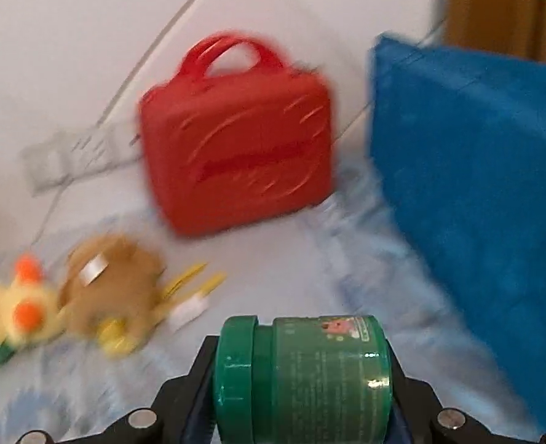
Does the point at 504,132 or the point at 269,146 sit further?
the point at 269,146

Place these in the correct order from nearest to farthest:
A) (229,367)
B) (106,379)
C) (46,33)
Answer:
1. (229,367)
2. (106,379)
3. (46,33)

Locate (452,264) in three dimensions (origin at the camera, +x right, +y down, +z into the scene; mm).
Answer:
(201, 46, 388)

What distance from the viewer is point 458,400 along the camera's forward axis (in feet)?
1.109

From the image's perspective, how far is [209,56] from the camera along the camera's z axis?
0.478 m

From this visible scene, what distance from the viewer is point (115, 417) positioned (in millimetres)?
349

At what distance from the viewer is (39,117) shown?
523mm

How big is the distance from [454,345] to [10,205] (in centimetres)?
73.8

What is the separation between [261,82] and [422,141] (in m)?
0.242

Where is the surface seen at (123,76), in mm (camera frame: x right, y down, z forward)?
(-245, -241, 555)

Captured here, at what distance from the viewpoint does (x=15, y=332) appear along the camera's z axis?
0.365m

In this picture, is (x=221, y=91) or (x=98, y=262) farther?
(x=221, y=91)

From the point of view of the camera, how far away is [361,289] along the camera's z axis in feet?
1.594

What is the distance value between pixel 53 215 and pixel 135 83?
0.280 m

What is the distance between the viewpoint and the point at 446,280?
0.436 m

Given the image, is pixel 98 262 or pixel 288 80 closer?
pixel 98 262

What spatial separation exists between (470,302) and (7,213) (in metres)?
0.744

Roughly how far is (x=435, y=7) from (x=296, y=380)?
0.878 m

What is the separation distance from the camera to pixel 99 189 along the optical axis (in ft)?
2.074

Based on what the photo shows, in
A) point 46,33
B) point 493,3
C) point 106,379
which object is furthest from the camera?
point 493,3

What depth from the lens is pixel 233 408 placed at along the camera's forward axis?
0.087 m

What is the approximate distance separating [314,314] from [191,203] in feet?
0.772

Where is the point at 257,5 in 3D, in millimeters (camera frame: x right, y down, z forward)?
(-30, -373, 577)
